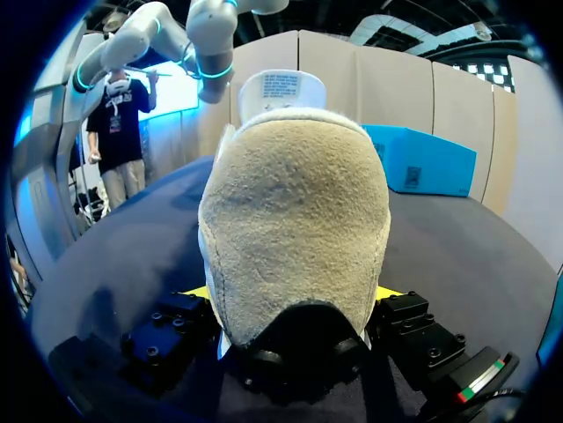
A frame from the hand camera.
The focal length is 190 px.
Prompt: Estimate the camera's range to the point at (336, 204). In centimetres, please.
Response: Roughly 5.8 centimetres.

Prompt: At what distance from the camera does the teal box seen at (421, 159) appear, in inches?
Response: It's about 12.4 inches away.

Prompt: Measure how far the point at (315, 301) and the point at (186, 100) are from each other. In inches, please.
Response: It comes to 86.8 inches.

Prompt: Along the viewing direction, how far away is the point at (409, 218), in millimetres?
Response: Roughly 247 millimetres from the viewpoint.

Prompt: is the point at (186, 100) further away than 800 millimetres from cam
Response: yes

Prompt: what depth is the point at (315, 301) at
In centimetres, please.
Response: It's about 5.6 centimetres away.

